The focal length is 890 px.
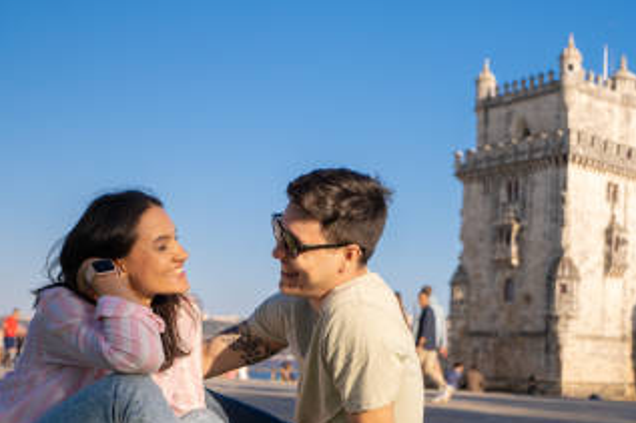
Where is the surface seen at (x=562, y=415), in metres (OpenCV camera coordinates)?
(4.33, 3.62, 15.33)

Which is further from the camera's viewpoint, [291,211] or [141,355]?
[291,211]

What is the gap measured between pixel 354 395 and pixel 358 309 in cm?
32

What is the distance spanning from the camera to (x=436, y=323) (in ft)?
58.1

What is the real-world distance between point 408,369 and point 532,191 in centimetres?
3601

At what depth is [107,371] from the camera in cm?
334

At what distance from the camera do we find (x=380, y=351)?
319 centimetres

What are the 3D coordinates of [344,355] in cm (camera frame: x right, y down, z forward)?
(10, 52, 322)

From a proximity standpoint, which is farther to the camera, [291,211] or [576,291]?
[576,291]

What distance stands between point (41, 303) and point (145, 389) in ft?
1.95

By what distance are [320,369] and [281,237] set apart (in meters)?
0.55

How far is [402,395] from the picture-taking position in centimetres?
337

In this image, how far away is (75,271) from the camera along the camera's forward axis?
11.3ft

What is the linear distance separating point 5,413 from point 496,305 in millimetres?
37118

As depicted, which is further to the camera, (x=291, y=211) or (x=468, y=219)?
(x=468, y=219)

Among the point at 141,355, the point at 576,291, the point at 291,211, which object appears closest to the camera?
the point at 141,355

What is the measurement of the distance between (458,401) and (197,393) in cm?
1596

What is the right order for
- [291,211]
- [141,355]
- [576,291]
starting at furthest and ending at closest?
[576,291] > [291,211] > [141,355]

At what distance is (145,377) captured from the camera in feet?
9.80

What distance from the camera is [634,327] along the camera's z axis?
38.1m

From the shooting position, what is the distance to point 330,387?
3390 millimetres

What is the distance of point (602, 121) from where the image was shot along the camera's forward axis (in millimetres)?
39405

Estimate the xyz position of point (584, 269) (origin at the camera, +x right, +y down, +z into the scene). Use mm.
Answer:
(11334, 2466, 36982)
